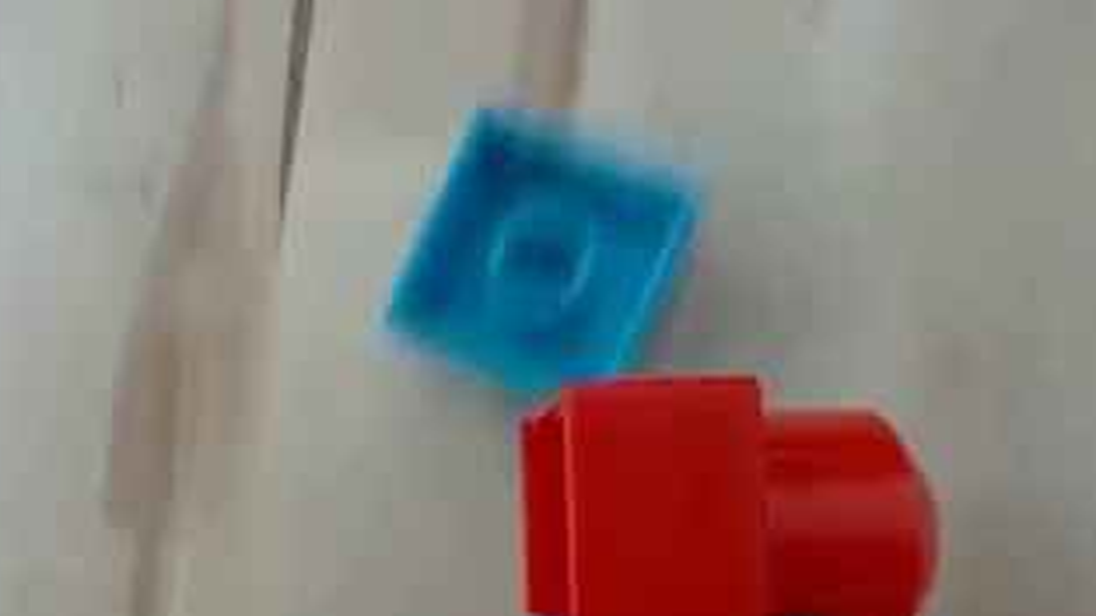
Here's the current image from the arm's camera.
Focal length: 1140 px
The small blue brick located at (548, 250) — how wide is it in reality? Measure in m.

about 0.030 m

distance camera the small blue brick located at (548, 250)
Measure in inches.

about 5.5 in

